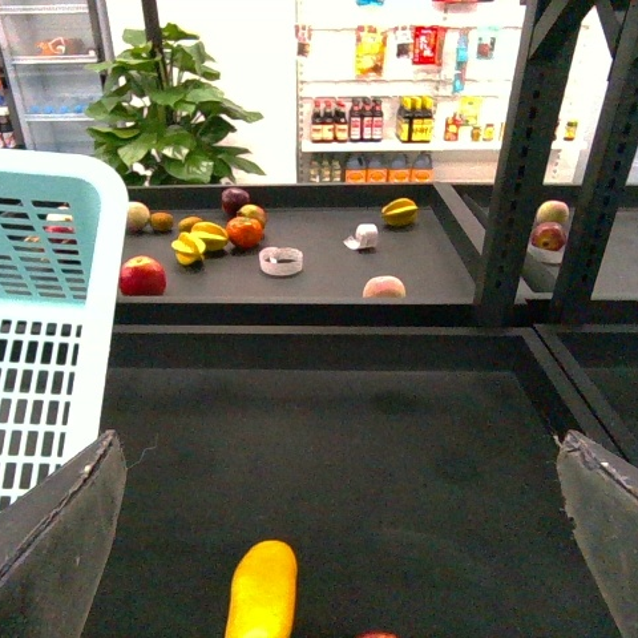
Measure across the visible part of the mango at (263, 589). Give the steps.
Real size ~ 6.3 cm
Edge pixels: (231, 587), (297, 592)
Apparent size = sqrt((297 - 231)**2 + (592 - 587)**2) = 66 px
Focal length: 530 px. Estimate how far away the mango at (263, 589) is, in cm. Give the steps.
Depth = focal length * real size / apparent size = 530 * 6.3 / 66 = 50.6 cm
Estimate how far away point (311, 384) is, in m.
0.816
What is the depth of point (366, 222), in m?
1.382
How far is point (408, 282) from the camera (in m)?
1.092
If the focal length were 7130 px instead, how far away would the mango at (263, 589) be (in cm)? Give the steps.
Depth = focal length * real size / apparent size = 7130 * 6.3 / 66 = 680.6 cm
